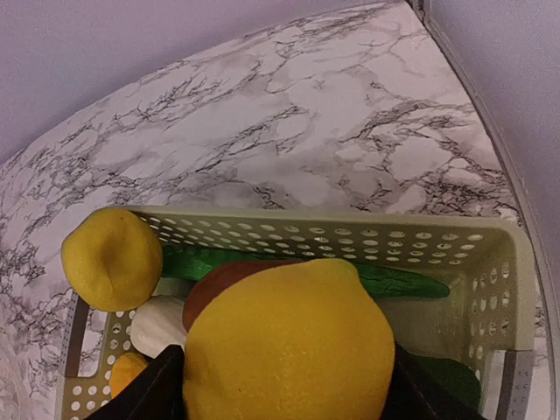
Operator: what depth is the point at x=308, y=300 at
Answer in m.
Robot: approximately 0.076 m
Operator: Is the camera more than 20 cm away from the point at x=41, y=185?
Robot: yes
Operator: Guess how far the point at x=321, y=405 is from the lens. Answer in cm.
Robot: approximately 6.2 cm
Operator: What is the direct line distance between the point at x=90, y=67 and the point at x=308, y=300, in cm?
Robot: approximately 55.2 cm
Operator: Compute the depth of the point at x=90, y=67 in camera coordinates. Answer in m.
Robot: approximately 0.425 m
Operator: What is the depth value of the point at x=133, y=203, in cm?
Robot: approximately 32.4 cm
